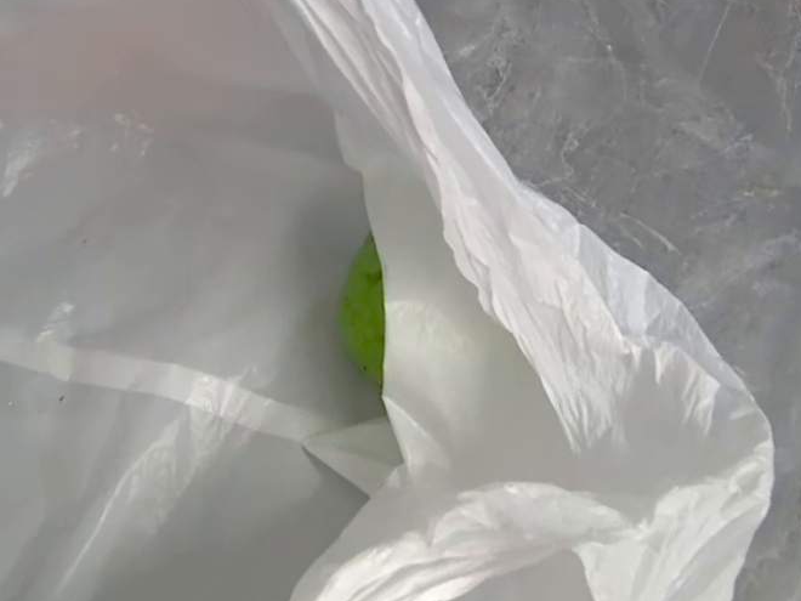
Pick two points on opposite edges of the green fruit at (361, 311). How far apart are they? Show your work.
True size ≈ 4.3 cm
Edge pixels: (361, 248), (361, 369)
Size in the image = 369 - 248 = 121 px
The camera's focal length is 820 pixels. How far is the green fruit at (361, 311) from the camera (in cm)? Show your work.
Depth = focal length × true size / size in the image = 820 × 4.3 / 121 = 29.1 cm
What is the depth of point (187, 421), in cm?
29.9
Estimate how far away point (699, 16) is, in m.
0.44
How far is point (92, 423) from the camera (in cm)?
29.5
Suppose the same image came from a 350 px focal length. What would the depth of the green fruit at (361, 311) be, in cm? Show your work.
Depth = focal length × true size / size in the image = 350 × 4.3 / 121 = 12.4 cm
